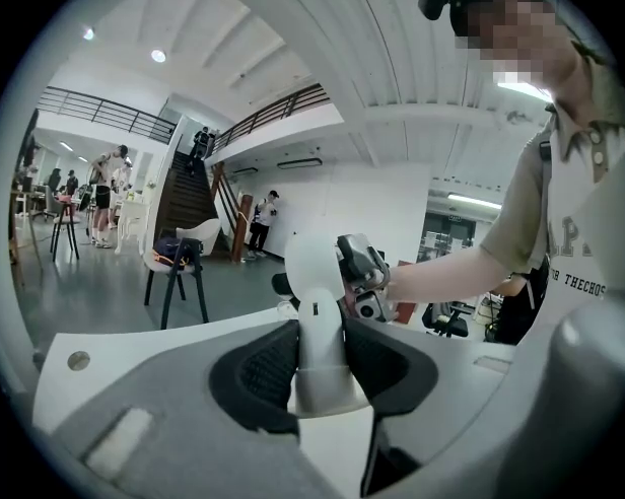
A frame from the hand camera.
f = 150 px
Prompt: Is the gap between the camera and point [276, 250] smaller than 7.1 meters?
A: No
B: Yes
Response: B

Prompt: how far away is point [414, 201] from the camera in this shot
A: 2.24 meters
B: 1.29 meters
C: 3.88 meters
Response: A

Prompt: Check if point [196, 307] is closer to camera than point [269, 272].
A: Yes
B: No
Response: A

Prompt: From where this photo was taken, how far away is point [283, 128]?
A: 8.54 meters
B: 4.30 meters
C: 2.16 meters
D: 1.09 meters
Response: C

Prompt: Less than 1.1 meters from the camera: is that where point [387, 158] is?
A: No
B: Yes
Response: A

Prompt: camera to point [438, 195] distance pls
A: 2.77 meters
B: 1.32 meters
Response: A

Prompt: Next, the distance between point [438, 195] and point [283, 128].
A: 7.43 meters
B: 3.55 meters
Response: B

